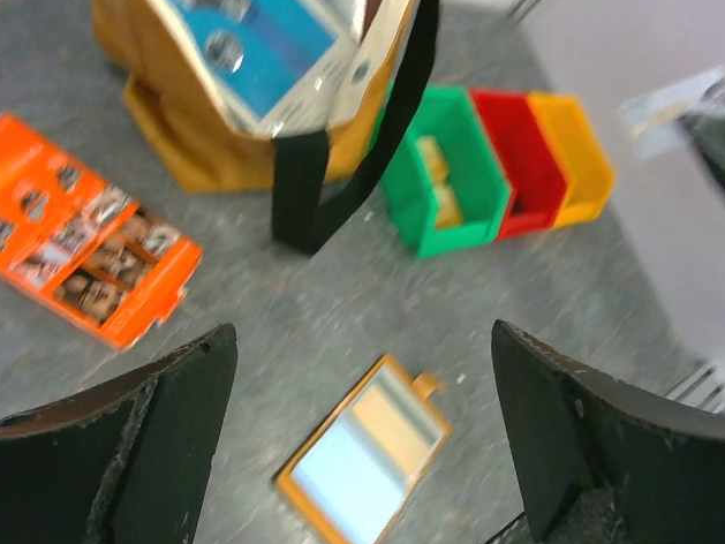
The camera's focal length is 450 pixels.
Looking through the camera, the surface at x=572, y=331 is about 0.600 m away.
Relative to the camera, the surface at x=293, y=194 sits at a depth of 0.287 m.
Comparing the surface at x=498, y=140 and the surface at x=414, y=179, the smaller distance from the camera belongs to the surface at x=414, y=179.
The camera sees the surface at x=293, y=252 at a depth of 0.442 m.
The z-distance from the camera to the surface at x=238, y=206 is 0.431 m.
